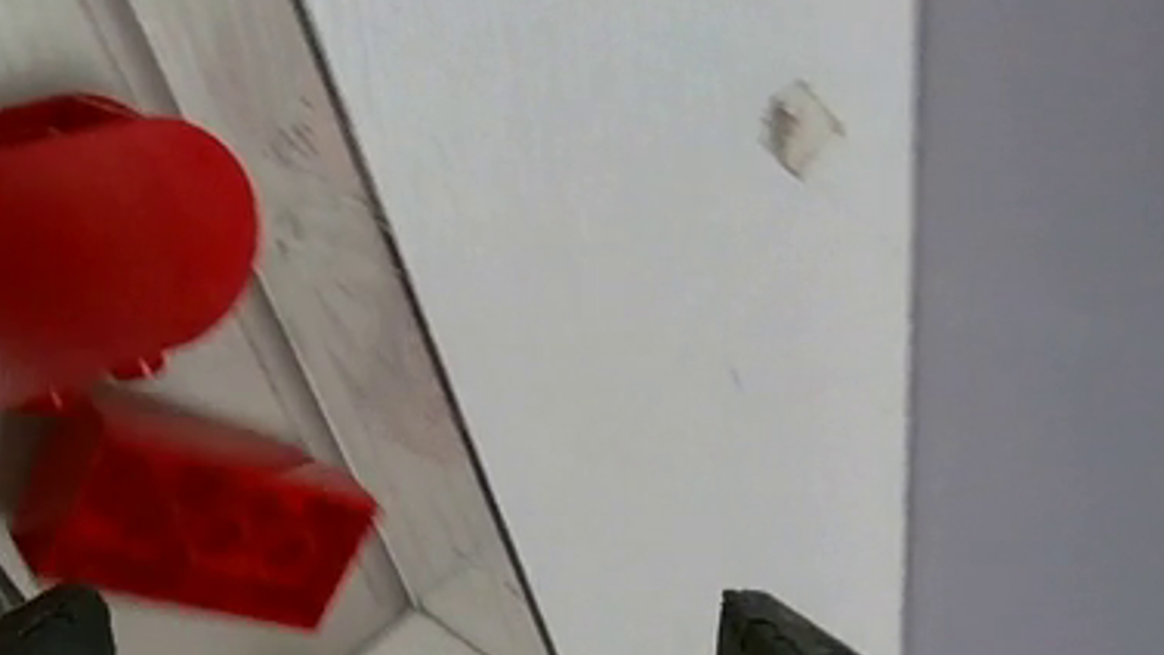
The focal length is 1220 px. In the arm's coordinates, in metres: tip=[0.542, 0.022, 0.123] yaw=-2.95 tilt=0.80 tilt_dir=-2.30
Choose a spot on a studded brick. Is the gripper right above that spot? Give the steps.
Studded brick: at (192, 514)
Spot straight below the gripper: (132, 429)
Error right in the picture ≈ 0.011 m
Error up in the picture ≈ -0.021 m
Picture right, in the arm's axes = (cos(yaw), sin(yaw)) = (cos(-2.95), sin(-2.95)) = (-0.982, -0.190)
Picture up, in the arm's axes = (-sin(yaw), cos(yaw)) = (0.190, -0.982)
Move = error right · picture right + error up · picture up = 0.011 · (-0.982, -0.190) + (-0.021) · (0.190, -0.982) = (-0.015, 0.019) m
Goal = tip + move = (0.542, 0.022) + (-0.015, 0.019) = (0.527, 0.041) m
Length of the move = √((-0.015)² + 0.019²) = 0.024 m
Lined up (within 0.02 m)? 0.024 ≥ 0.02, so no
